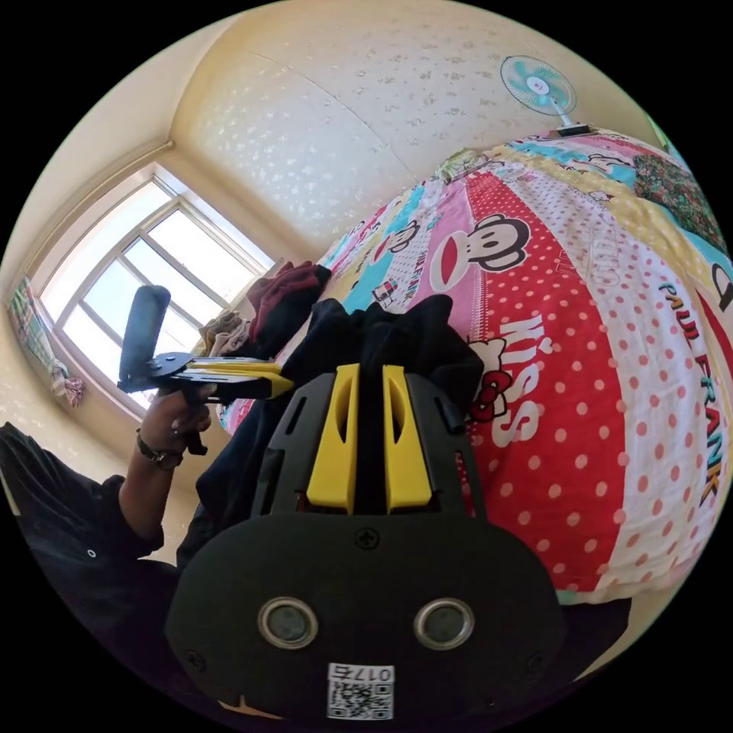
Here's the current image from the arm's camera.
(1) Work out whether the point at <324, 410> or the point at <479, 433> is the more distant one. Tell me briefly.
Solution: The point at <479, 433>, it's more distant.
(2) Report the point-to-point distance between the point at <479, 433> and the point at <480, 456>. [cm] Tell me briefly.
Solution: My estimate is 1.5 cm.
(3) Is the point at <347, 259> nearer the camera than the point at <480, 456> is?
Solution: No.
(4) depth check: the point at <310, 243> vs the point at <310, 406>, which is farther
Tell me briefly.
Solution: The point at <310, 243> is more distant.
